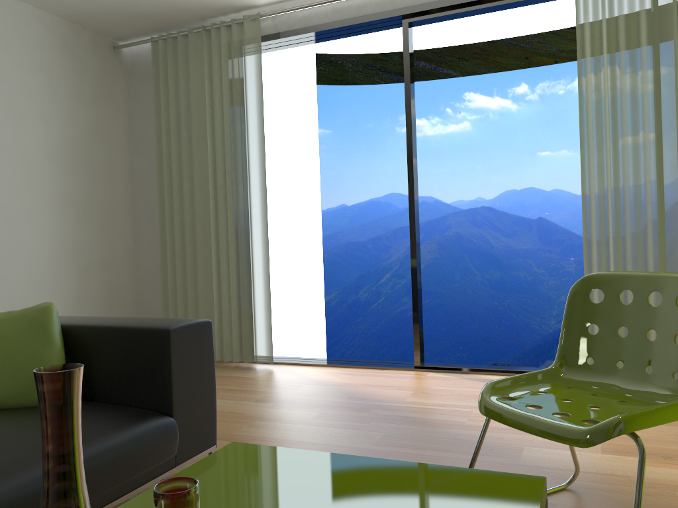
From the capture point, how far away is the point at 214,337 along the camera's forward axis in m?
4.48

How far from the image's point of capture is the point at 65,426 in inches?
24.2

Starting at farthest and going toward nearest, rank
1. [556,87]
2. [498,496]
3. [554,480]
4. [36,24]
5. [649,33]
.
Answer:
1. [556,87]
2. [36,24]
3. [649,33]
4. [554,480]
5. [498,496]

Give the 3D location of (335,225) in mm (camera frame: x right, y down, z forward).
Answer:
(-63, -488, 10176)

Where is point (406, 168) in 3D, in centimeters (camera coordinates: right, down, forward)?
(117, -149, 1019)

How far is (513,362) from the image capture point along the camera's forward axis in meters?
9.78

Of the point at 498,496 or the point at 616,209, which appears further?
the point at 616,209

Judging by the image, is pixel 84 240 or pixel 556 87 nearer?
pixel 84 240

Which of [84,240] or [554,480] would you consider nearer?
[554,480]

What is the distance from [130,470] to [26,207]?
9.61ft

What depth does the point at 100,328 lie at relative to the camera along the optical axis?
205cm

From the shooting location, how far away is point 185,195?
457 cm

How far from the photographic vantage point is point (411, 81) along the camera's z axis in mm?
4049

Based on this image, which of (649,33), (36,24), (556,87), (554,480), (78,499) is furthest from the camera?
(556,87)

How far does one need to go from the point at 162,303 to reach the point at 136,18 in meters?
2.19

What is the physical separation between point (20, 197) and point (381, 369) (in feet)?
8.96

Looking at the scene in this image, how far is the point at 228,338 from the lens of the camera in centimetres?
447

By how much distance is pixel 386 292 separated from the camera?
1025 centimetres

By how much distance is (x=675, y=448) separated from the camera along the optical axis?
2.37 m

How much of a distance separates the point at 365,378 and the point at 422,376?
1.21 feet

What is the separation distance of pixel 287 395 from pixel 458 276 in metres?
6.98

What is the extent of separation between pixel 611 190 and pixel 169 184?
3186mm

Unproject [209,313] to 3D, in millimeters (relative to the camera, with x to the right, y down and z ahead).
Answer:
(-998, 462, 4528)
